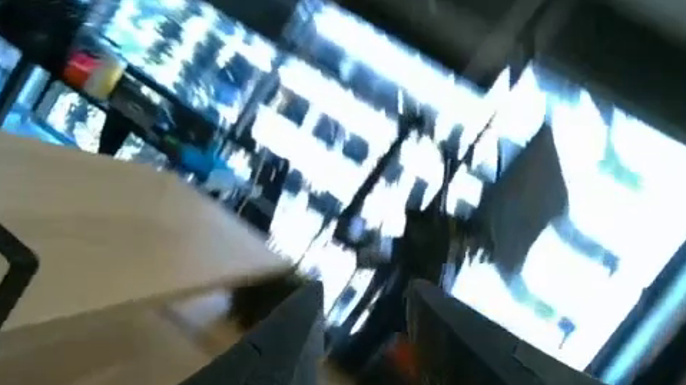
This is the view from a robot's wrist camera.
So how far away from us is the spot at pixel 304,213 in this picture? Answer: 2881 mm
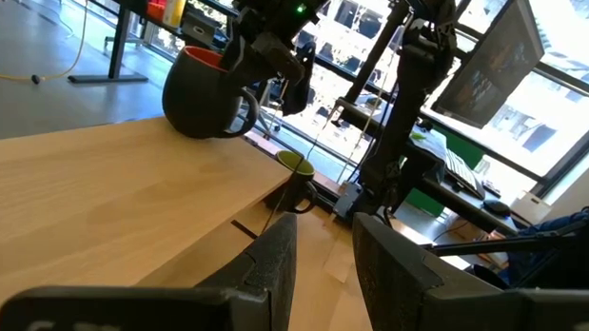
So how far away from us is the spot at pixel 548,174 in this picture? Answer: 3052 mm
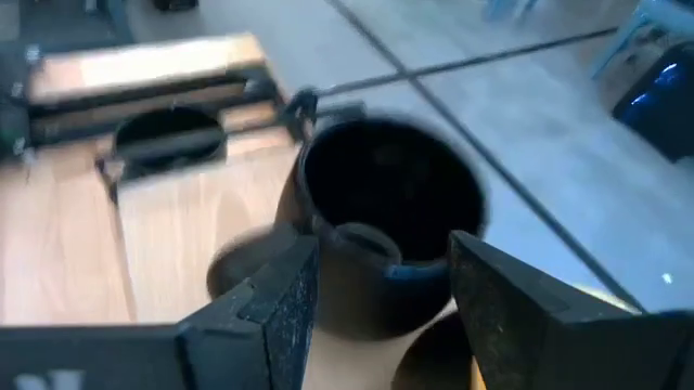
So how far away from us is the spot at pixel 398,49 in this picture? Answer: 2196 mm
